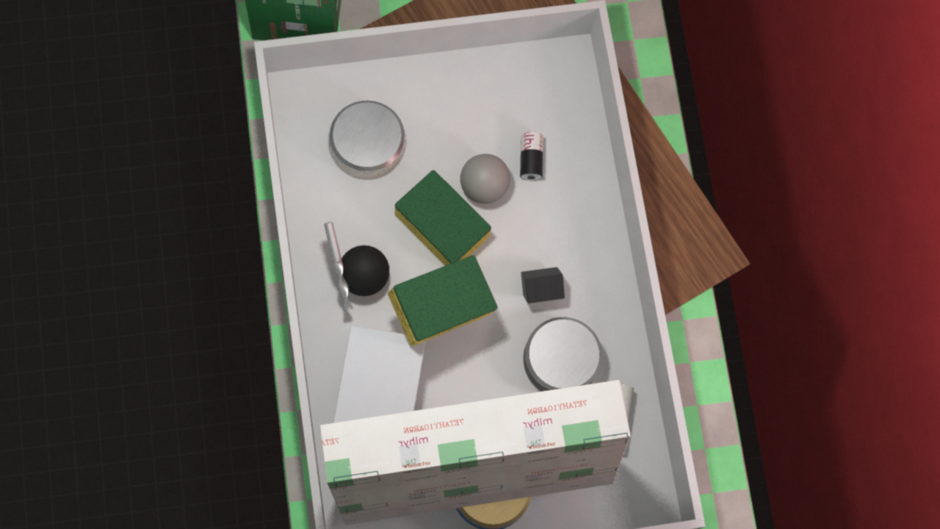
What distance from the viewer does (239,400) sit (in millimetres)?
2553

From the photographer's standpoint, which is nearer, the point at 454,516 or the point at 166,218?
the point at 454,516

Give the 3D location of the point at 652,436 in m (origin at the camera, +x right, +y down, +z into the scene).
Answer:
(0.201, 0.189, 1.687)

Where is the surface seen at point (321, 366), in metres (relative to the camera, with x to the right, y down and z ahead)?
(-0.164, 0.113, 1.686)

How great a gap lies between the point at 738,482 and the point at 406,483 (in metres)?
0.417

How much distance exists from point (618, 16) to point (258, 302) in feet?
3.318

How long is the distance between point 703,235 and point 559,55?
272mm

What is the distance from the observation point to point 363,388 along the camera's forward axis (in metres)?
1.618

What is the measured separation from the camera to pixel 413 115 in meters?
1.769

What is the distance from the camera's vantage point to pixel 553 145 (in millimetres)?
1769

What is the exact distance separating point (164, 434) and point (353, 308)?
3.073 feet

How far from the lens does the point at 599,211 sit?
175.1 centimetres

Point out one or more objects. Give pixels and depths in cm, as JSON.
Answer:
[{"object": "ball", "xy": [365, 270], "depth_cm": 166.0}, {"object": "sponge", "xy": [442, 219], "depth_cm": 169.9}]

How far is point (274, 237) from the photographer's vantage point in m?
1.724

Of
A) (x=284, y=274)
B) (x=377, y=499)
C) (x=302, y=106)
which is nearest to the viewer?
(x=377, y=499)

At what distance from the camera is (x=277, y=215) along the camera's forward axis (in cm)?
165.3

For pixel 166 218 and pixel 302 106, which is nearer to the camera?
pixel 302 106

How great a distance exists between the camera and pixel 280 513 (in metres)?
2.508
